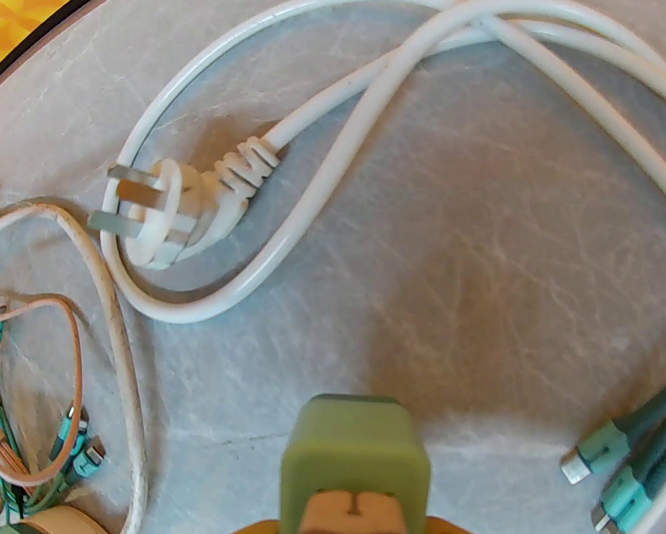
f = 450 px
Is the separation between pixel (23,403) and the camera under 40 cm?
yes

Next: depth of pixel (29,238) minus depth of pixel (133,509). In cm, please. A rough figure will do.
5 cm

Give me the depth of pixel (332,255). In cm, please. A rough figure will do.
14 cm

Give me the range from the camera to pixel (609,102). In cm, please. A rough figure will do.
10 cm

